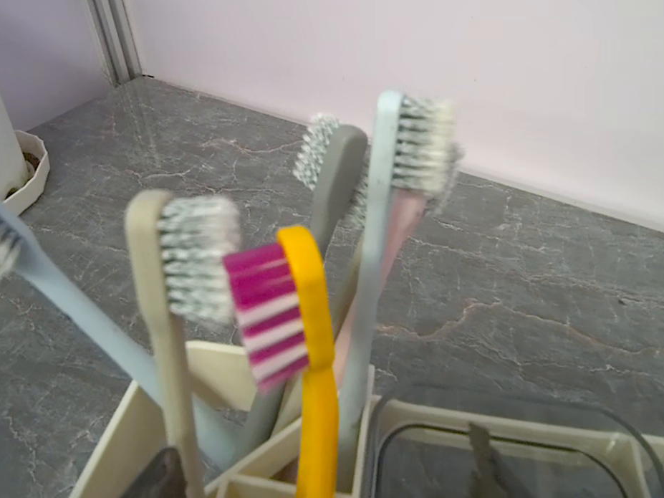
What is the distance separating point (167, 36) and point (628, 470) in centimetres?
58.1

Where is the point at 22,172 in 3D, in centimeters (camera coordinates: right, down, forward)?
(-26.9, -6.3, 40.9)

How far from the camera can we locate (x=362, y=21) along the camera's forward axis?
1.361ft

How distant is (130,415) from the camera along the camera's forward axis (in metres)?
0.147

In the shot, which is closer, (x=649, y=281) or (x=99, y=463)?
(x=99, y=463)

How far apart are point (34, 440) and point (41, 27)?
45.9 centimetres

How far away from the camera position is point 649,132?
345 mm

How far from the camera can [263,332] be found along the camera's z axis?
0.082m

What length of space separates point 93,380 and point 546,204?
0.341 metres

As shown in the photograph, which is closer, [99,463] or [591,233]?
[99,463]

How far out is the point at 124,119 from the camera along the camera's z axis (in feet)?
1.695

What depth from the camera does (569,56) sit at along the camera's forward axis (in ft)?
1.132

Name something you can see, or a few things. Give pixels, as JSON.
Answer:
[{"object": "yellow toothbrush", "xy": [316, 456]}]

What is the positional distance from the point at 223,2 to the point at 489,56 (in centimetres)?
28.1

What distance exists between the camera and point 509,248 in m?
0.350

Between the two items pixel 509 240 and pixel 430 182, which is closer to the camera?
pixel 430 182

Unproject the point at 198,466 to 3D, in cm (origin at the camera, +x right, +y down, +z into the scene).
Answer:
(-2.9, 4.4, 10.8)

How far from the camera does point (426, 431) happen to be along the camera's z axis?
15.5cm
